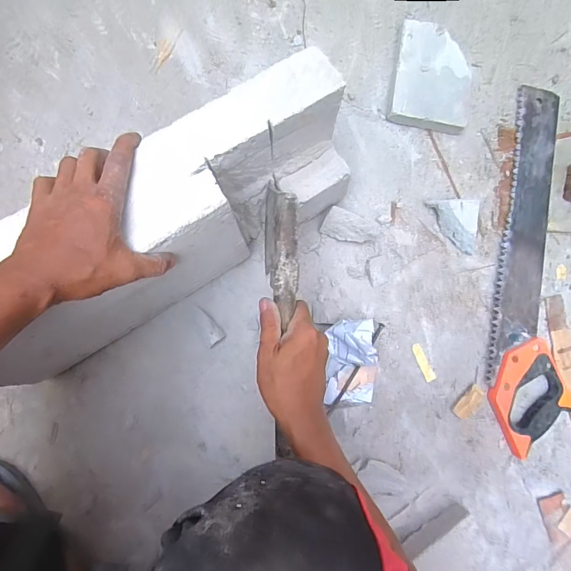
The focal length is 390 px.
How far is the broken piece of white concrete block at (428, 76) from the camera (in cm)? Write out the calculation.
Opposite edges: (436, 24), (418, 128)
Actual size ≈ 16.1 cm
Size in pixels = sqrt((436 - 418)^2 + (128 - 24)^2) = 106 px
Depth = focal length * actual size / size in pixels = 390 * 16.1 / 106 = 59.2 cm
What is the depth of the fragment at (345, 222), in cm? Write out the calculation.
Opposite edges: (324, 217), (375, 237)
Actual size ≈ 7.9 cm
Size in pixels = sqrt((375 - 324)^2 + (237 - 217)^2) = 55 px
Depth = focal length * actual size / size in pixels = 390 * 7.9 / 55 = 56.0 cm
